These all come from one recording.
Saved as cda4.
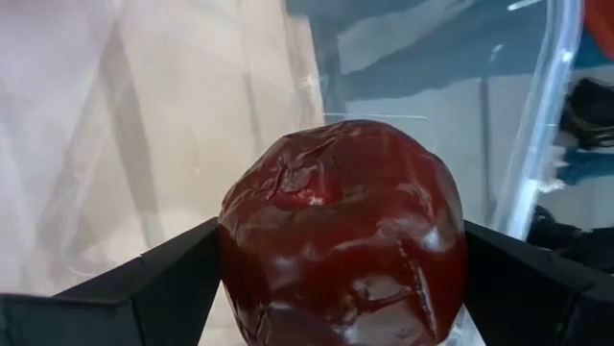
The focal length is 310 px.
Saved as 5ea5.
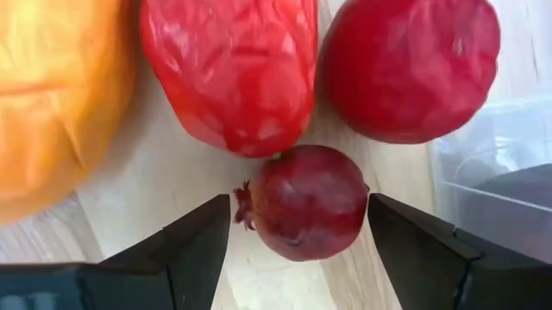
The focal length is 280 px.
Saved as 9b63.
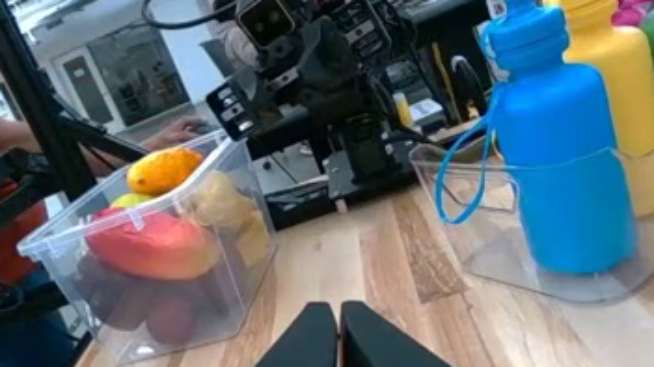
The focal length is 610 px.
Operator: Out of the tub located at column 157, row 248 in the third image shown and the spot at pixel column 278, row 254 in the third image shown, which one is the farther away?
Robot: The spot at pixel column 278, row 254 in the third image shown
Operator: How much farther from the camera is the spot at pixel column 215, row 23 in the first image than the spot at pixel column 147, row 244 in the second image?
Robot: 139 millimeters
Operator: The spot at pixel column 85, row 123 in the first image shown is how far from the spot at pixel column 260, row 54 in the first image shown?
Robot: 118 millimeters
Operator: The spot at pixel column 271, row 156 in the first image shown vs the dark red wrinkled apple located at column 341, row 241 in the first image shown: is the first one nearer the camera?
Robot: No
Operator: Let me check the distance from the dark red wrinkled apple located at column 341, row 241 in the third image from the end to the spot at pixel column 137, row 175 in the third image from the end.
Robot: 165 millimeters
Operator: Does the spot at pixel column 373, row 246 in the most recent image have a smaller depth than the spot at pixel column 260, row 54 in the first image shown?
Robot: No
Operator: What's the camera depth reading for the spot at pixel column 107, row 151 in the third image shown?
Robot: 749 millimeters
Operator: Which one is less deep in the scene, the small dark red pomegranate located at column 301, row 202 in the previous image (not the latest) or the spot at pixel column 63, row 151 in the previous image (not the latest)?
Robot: The spot at pixel column 63, row 151 in the previous image (not the latest)
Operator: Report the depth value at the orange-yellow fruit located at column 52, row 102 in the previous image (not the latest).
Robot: 75 millimeters
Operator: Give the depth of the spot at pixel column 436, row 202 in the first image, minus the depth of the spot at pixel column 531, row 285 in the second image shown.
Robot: 31 millimeters
